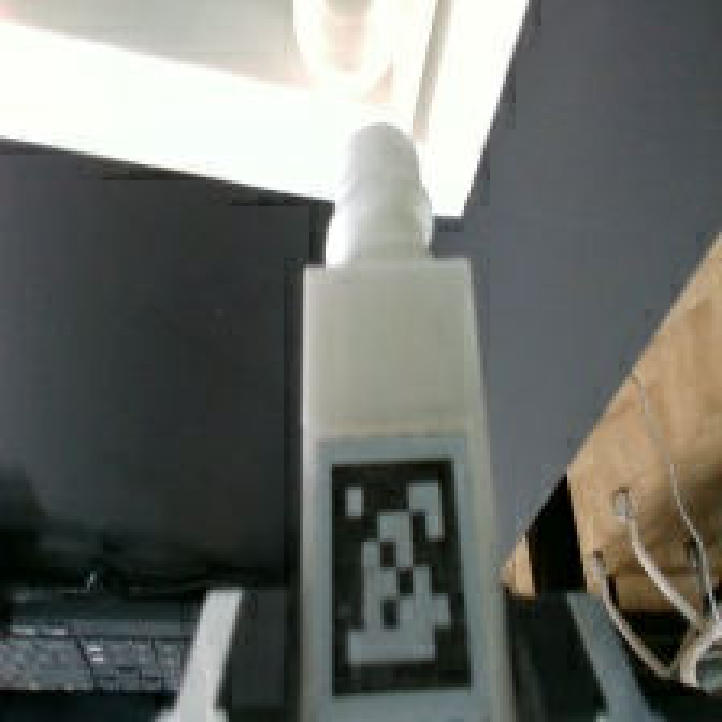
Can you tell if the surface at (704, 356) is more than 260 centimetres away from the camera? -> No
Can you tell if the surface at (665, 497) is more than 400 centimetres away from the camera? -> No
Can you tell if the held leg near (391, 452) is more than 10 centimetres away from the camera? -> No
